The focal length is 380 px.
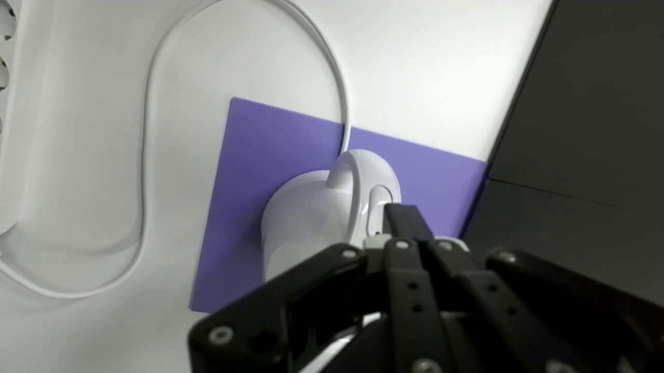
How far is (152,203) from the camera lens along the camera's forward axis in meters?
0.399

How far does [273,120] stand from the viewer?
1.266ft

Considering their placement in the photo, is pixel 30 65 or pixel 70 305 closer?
pixel 30 65

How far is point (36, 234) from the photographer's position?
0.393m

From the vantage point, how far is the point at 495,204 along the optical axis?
45.2 cm

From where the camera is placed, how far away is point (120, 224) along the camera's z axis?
1.320 ft

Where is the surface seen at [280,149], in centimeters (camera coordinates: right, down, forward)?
(-5.5, -4.1, 39.8)

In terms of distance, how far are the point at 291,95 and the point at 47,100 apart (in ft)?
0.736

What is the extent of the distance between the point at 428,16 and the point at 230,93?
209 millimetres

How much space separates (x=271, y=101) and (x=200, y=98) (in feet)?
0.222

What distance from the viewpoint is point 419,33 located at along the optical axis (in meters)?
0.377

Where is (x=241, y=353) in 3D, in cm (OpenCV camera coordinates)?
(-2.0, 3.6, 8.4)

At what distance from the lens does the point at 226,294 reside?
0.448m

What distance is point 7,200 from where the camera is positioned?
35.5 centimetres

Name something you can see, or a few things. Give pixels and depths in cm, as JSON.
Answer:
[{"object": "kettle", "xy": [306, 223], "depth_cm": 30.8}]

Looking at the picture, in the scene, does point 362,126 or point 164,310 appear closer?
point 362,126

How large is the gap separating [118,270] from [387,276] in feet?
1.338
